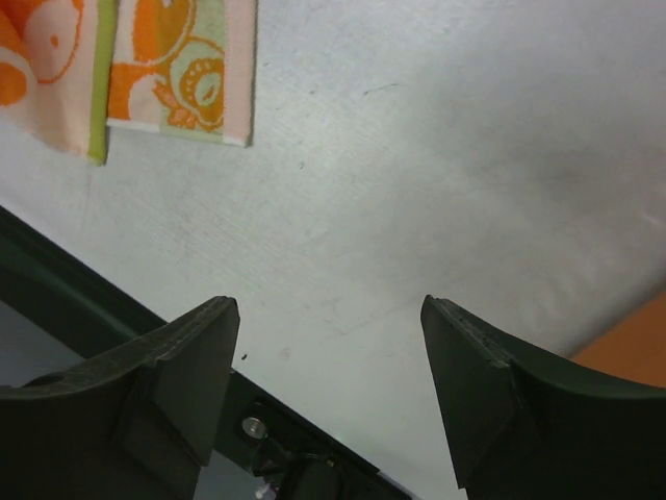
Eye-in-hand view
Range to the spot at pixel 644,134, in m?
0.228 metres.

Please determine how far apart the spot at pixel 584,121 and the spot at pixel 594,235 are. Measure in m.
0.073 metres.

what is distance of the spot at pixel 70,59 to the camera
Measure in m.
0.313 metres.

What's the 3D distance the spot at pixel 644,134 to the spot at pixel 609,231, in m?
0.060 metres.

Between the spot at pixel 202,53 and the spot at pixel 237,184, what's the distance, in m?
0.095 metres.

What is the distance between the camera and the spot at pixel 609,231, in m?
0.254 metres.

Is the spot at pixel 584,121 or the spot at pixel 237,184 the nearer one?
The spot at pixel 584,121.

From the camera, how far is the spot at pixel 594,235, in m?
0.258 metres.

